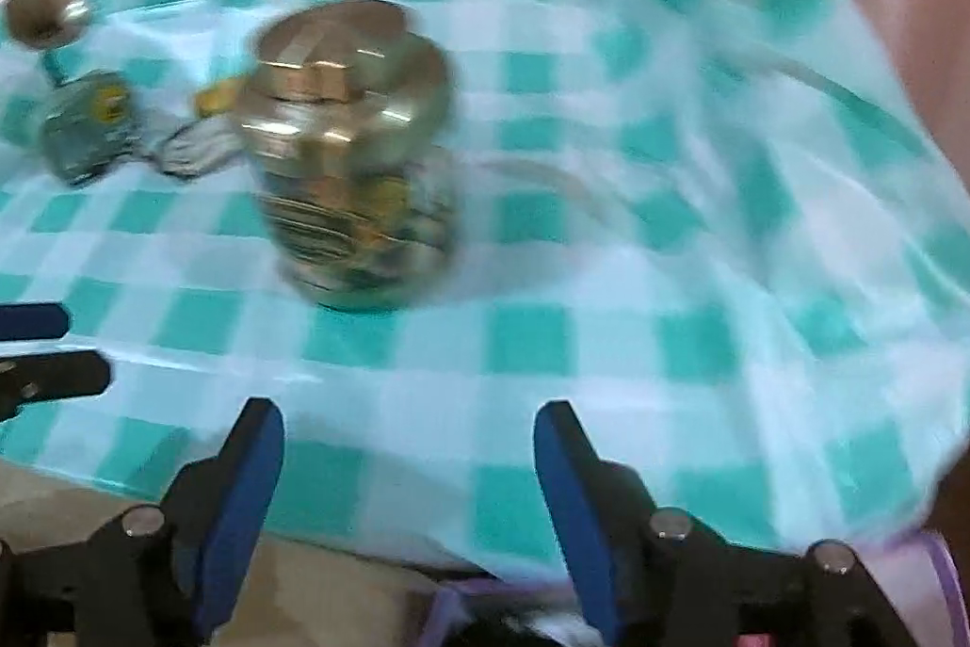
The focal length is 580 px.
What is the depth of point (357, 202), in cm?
31.6
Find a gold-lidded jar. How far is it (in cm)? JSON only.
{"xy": [346, 99], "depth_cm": 28.9}
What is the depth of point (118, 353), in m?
0.374
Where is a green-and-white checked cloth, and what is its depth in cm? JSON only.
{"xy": [722, 244], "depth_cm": 36.2}
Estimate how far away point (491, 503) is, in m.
0.284
